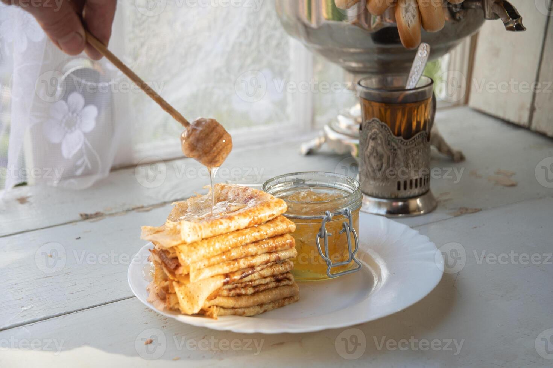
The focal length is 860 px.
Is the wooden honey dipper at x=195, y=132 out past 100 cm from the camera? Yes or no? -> no
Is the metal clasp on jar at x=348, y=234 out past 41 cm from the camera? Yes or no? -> yes
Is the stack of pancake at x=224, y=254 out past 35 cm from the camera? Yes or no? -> yes
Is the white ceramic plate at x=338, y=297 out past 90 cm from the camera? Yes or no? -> no
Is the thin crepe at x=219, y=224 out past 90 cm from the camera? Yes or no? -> no
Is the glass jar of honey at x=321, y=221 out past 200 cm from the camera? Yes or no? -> no
